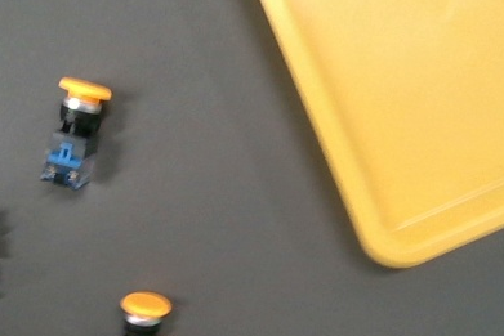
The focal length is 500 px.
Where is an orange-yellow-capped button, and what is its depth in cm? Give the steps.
Location: (151, 305)
Edges: (122, 301), (170, 308)
Size in the image = sqrt((170 - 122)**2 + (308 - 301)**2) = 49 px
True size ~ 4.0 cm
Depth = focal length * true size / size in the image = 500 * 4.0 / 49 = 40.8 cm
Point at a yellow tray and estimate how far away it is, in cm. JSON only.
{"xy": [446, 48], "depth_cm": 38.6}
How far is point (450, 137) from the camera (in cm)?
39.9
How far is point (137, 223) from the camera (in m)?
0.418
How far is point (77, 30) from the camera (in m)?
0.389
